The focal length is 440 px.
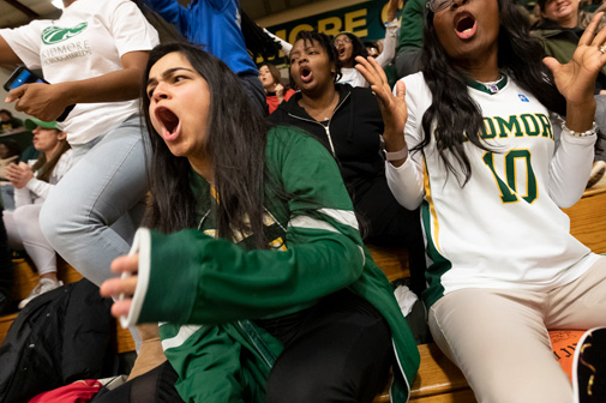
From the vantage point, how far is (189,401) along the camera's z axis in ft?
3.36

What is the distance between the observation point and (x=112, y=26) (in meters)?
1.49

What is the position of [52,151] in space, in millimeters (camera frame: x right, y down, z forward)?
(-1800, -360, 3113)

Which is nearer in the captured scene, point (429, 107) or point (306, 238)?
point (306, 238)

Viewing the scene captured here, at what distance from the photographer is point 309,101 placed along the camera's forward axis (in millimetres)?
2306

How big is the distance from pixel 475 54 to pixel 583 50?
294mm

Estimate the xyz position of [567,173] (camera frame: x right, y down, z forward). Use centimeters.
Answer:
(78, -8, 129)

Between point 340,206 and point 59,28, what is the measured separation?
1.28 m

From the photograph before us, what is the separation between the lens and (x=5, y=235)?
2.22 meters

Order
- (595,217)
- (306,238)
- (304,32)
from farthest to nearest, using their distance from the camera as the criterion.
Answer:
(304,32) → (595,217) → (306,238)

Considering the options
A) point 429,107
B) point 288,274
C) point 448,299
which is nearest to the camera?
point 288,274

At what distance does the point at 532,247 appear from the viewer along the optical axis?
1147 mm

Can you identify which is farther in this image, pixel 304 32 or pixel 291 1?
pixel 291 1

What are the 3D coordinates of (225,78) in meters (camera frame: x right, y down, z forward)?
(-0.21, -0.34, 1.17)

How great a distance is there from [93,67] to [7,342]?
1.14 meters

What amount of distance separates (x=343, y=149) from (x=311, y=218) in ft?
3.72

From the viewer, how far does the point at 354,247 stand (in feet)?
3.10

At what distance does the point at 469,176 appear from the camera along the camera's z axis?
124 centimetres

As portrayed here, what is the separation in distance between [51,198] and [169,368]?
25.5 inches

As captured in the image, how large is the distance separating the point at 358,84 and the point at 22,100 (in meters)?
2.28

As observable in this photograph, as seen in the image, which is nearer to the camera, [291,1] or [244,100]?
[244,100]

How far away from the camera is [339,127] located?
211 centimetres

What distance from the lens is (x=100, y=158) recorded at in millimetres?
1383
